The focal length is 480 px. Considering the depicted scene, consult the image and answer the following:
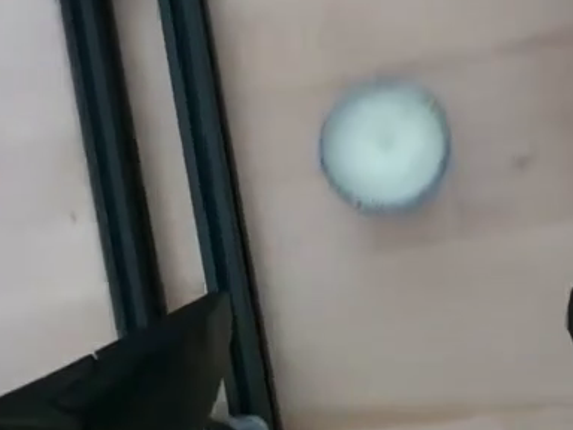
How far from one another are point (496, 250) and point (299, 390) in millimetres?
131

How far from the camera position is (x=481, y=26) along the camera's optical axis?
0.235 m

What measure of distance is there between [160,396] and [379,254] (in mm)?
187

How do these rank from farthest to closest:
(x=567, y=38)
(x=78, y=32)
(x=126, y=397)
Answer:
1. (x=78, y=32)
2. (x=567, y=38)
3. (x=126, y=397)

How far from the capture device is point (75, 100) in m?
0.290

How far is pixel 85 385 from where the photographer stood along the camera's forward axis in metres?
0.069

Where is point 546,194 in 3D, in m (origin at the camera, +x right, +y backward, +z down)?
(0.131, -0.229, -0.010)

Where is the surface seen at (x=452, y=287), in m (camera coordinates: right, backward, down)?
(0.087, -0.243, 0.038)

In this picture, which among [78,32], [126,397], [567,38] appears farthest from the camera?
[78,32]

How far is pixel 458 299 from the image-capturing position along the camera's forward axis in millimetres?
242

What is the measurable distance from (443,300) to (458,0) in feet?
0.508

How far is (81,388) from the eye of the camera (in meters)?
0.068

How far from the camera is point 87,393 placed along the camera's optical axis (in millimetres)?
66

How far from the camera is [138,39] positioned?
11.06 inches

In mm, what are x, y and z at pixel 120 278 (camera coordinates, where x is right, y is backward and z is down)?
(-87, -270, 34)

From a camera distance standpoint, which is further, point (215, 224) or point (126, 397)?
point (215, 224)

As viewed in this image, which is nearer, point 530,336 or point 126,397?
point 126,397

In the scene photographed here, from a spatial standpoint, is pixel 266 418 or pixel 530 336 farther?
pixel 266 418

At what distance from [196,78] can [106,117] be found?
52 mm

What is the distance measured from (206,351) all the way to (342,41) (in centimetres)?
20.4

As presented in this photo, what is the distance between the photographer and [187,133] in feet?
0.854

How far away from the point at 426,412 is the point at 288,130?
16.8 centimetres

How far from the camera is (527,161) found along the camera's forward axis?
9.10 inches
